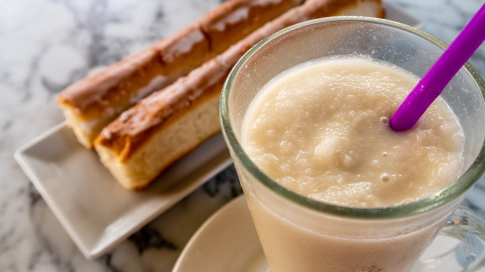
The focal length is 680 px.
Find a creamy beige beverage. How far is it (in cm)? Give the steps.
Location: (346, 162)
Endpoints: (337, 59), (357, 270)
Span in pixels = sqrt((357 - 337)^2 + (270 - 59)^2) = 212 px
Real span ≈ 7.8 cm
Depth = focal length * real span / span in pixels = 680 * 7.8 / 212 = 25.0 cm
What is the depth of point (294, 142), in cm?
25.0
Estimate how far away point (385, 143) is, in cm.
25.0
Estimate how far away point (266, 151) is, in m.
0.249
